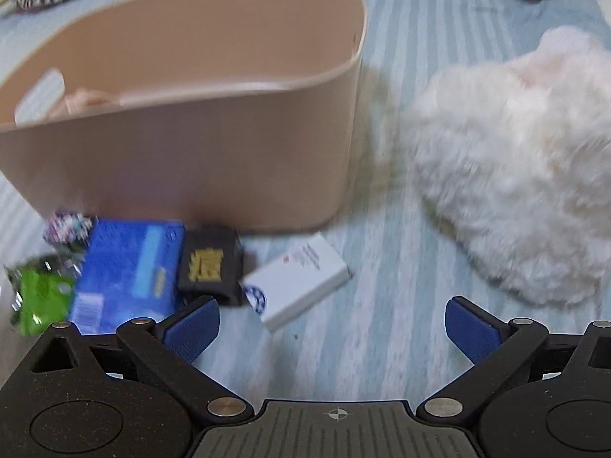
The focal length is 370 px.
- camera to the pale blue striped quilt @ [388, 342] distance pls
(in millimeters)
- 201 mm
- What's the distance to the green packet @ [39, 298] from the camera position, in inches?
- 6.8 in
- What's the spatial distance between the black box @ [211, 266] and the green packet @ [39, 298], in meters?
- 0.123 m
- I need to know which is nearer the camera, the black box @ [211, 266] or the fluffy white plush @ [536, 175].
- the fluffy white plush
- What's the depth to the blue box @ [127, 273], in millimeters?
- 184 mm
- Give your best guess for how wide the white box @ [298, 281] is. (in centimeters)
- 3.6 cm
